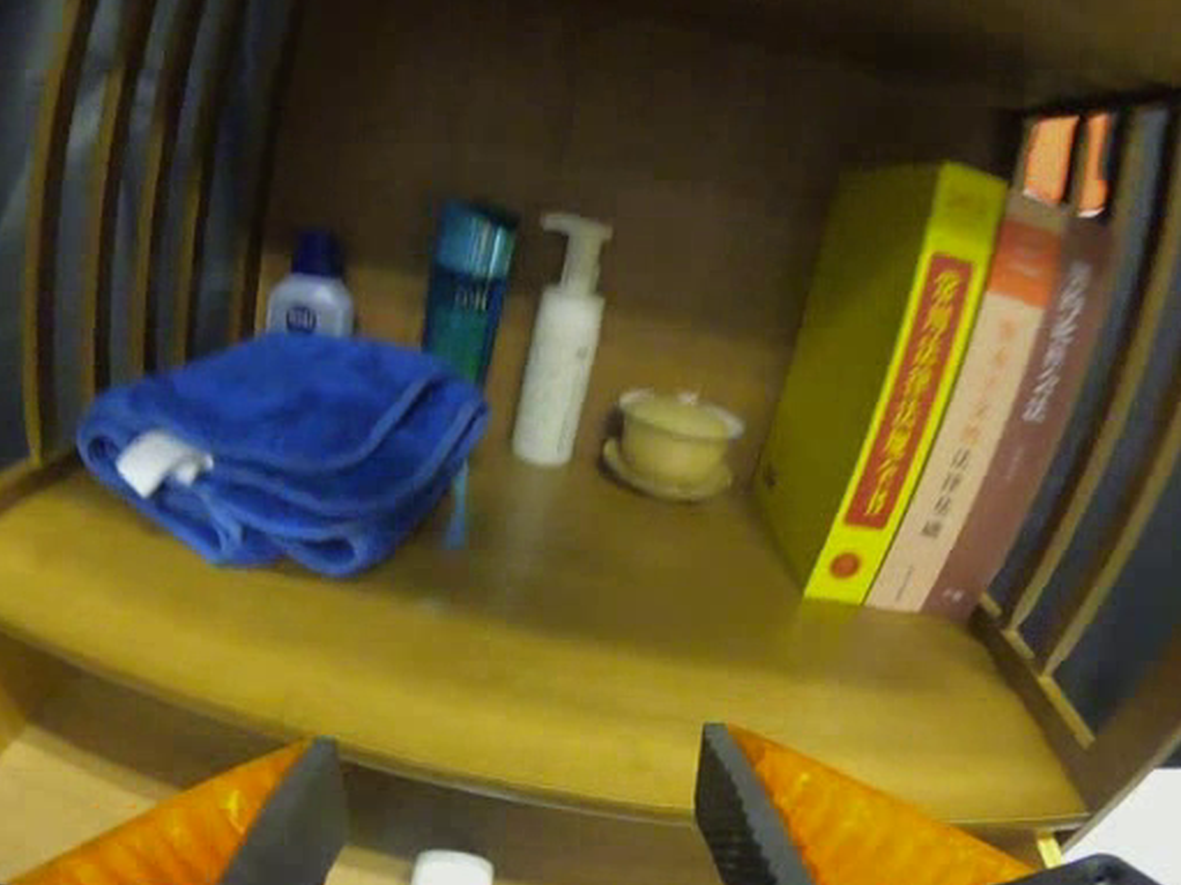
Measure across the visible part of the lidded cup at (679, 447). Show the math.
Actual size ≈ 8.8 cm
Edge pixels: (608, 430), (729, 460)
Size in the image = sqrt((729 - 608)^2 + (460 - 430)^2) = 125 px
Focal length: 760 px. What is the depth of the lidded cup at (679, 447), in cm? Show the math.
Depth = focal length * actual size / size in the image = 760 * 8.8 / 125 = 53.5 cm
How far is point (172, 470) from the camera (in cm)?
34.8
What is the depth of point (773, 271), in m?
0.532
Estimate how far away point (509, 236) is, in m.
0.508
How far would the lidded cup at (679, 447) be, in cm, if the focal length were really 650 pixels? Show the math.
Depth = focal length * actual size / size in the image = 650 * 8.8 / 125 = 45.8 cm
